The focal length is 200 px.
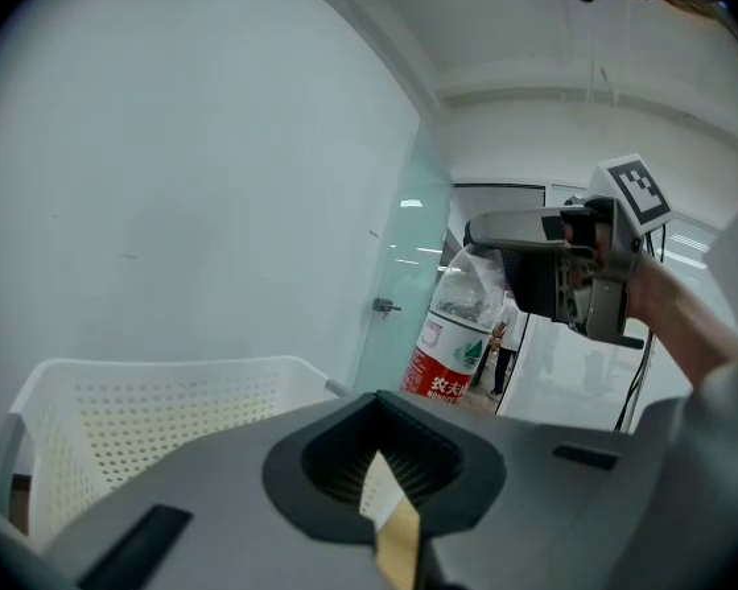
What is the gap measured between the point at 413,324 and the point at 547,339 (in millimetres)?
1108

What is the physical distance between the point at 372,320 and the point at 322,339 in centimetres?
31.1

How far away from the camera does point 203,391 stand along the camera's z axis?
209 mm

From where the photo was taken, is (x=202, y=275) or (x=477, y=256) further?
(x=202, y=275)

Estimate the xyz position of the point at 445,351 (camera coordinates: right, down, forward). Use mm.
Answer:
(61, 46, 151)

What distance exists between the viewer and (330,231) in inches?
36.79

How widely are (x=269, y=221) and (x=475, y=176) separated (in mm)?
1956

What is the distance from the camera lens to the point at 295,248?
32.07 inches

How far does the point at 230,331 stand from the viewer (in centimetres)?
67.1

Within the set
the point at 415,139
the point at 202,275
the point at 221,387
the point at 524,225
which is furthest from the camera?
the point at 415,139

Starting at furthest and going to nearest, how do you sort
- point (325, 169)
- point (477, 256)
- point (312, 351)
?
1. point (312, 351)
2. point (325, 169)
3. point (477, 256)

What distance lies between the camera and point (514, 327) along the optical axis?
268.7 centimetres

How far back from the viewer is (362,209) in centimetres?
105.3

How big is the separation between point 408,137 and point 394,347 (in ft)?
5.119

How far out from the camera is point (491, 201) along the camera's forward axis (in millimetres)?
2181

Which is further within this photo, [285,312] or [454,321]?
[285,312]

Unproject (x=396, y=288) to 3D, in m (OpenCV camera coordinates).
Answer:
(0.186, -0.044, 1.327)

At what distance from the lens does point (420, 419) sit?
76 millimetres

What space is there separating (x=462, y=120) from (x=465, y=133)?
0.227 meters

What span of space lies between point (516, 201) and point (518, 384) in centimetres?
193.7

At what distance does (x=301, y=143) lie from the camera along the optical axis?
69.2 cm

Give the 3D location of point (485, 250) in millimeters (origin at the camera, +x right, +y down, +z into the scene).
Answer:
(100, -39, 155)

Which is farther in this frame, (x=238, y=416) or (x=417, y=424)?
(x=238, y=416)
